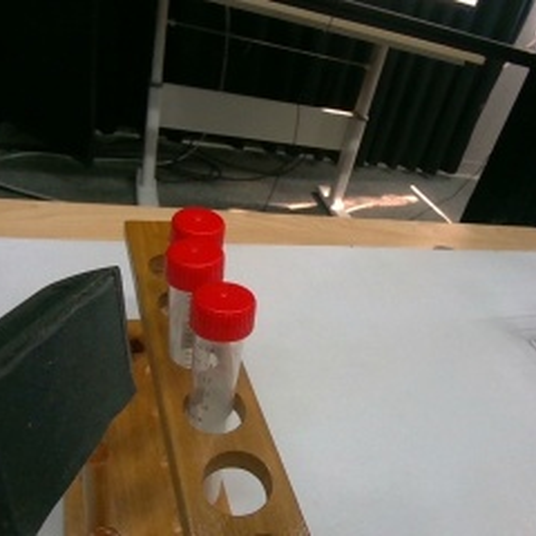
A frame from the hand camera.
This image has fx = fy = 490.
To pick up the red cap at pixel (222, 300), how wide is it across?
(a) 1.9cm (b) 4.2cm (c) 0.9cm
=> a
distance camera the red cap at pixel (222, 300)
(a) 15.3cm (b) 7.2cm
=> a
